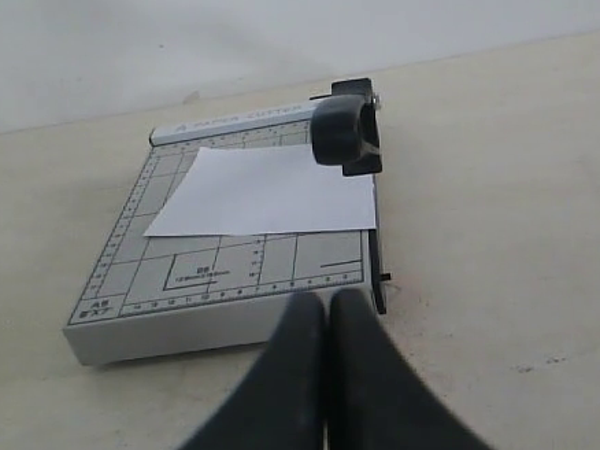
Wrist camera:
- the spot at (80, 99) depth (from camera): 72.7 cm
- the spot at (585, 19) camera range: 62.7 cm
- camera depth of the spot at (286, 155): 49.9 cm
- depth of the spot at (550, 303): 37.5 cm
